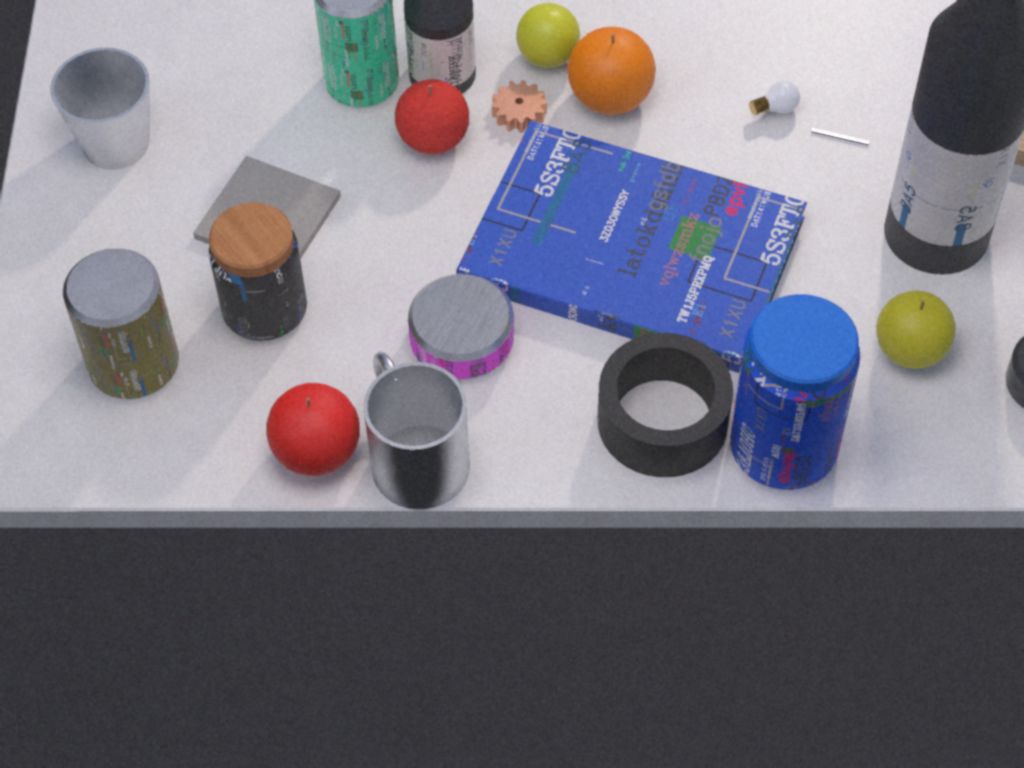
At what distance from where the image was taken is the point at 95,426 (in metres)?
1.630

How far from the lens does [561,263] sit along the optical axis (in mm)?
1685

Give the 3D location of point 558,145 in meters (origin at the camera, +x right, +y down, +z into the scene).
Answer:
(0.040, -0.203, 1.753)

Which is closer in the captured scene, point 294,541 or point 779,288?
point 779,288

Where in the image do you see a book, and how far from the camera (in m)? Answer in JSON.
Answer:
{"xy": [633, 241], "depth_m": 1.697}

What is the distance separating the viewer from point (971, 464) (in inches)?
63.06

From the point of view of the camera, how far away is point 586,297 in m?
1.666

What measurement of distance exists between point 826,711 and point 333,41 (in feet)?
3.213

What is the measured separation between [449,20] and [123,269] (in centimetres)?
36.4

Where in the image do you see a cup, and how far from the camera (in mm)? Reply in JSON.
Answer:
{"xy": [105, 96], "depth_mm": 1779}

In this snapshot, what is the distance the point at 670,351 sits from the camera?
1.611 meters

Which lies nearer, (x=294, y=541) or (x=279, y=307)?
(x=279, y=307)

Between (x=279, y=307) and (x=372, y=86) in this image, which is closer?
(x=279, y=307)

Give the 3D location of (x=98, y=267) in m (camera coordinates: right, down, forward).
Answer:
(-0.317, -0.089, 1.578)

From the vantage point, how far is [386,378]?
1550mm

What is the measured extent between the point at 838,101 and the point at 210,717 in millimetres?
994

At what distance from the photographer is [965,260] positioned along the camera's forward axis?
1690mm

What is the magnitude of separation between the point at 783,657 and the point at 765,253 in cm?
75.2

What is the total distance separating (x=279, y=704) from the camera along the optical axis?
2285 mm
